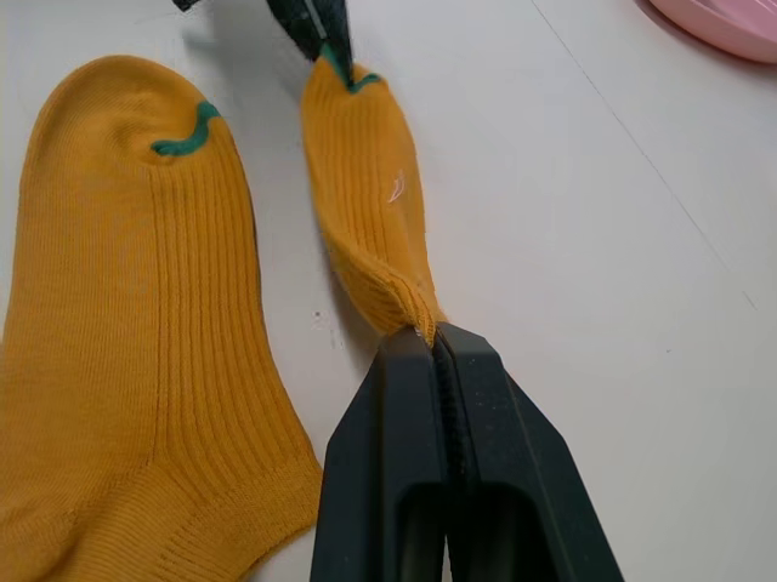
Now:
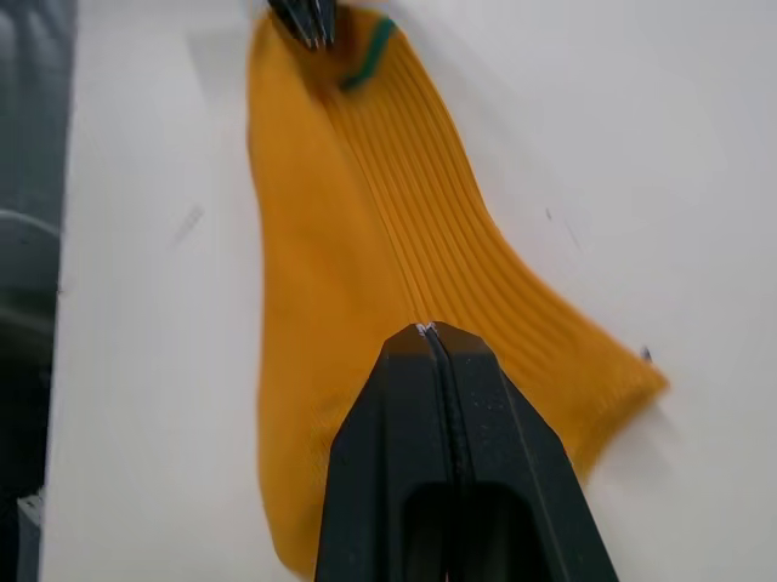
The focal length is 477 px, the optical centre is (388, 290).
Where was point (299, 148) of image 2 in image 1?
[72, 225]
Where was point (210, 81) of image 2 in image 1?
[11, 118]
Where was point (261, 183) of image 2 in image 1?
[21, 255]
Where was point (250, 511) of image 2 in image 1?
out of view
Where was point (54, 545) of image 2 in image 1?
out of view
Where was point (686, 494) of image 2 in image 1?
out of view
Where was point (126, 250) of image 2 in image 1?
out of view
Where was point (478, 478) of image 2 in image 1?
on the gripper
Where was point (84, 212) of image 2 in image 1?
out of view
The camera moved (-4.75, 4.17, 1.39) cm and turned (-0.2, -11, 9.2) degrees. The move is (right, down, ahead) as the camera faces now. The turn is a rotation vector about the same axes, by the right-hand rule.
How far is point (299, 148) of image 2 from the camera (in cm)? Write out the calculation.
In image 1: (72, 225)
Lens distortion: small
Corrected for the turn = (72, 225) rotated by (0.2, 11, -9.2) degrees = (184, 269)
Shift in y = 269 - 148 = 121 px
Pixels from centre = 269 - 290 = -21 px
Depth = (focal length * move down - pixels from centre * move ahead) / shift = (477 * 4.17 - (-21) * 1.39) / 121 = (1989.09 - (-29.19)) / 121 = 2018.28 / 121 = 16.7 cm
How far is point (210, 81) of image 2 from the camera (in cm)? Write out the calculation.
In image 1: (11, 118)
Lens distortion: small
Corrected for the turn = (11, 118) rotated by (0.2, 11, -9.2) degrees = (122, 185)
Shift in y = 185 - 81 = 104 px
Pixels from centre = 185 - 290 = -105 px
Depth = (focal length * move down - pixels from centre * move ahead) / shift = (477 * 4.17 - (-105) * 1.39) / 104 = (1989.09 - (-145.95)) / 104 = 2135.04 / 104 = 20.5 cm
